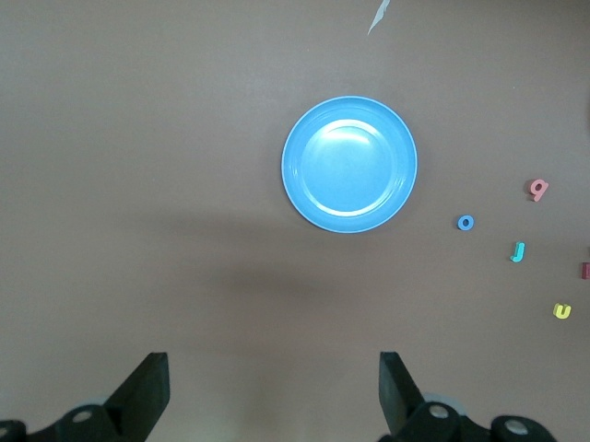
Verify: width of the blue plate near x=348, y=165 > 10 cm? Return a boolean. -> True
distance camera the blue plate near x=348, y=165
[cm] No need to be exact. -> 53 cm.
